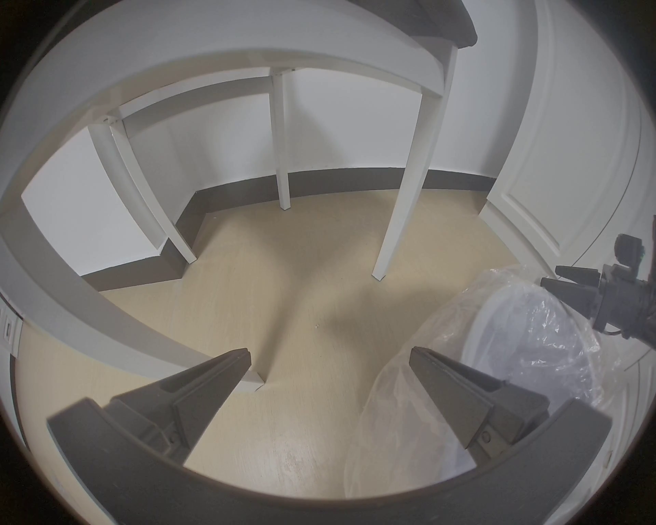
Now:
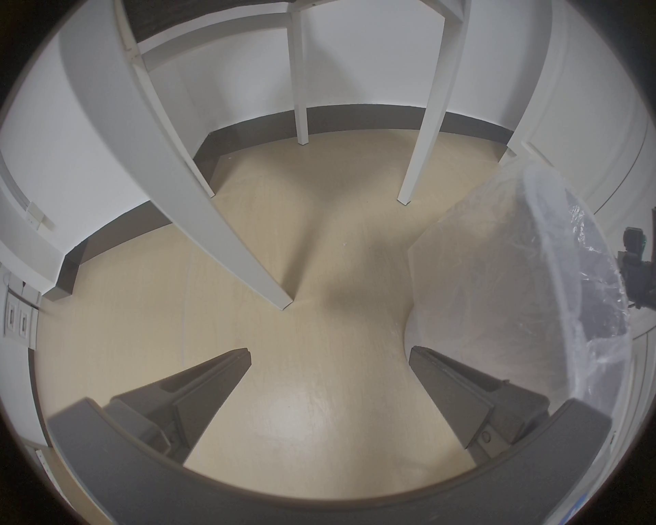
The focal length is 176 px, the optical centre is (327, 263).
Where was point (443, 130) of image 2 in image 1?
[425, 187]
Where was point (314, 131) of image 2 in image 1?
[296, 195]
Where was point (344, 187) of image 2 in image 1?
[320, 262]
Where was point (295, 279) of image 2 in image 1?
[267, 360]
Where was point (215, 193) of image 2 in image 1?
[197, 257]
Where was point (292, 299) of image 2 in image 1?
[264, 382]
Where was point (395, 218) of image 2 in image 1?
[368, 295]
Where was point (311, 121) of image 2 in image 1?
[293, 185]
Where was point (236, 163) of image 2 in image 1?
[220, 225]
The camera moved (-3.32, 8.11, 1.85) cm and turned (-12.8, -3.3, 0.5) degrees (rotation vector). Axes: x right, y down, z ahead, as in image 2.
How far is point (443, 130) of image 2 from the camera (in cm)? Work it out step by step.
Same point in image 1: (425, 187)
Lens distortion: too large to triangulate
Estimated depth ~ 55.2 cm
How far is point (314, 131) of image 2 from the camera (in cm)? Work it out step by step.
Same point in image 1: (296, 195)
Lens distortion: too large to triangulate
Estimated depth ~ 51.6 cm
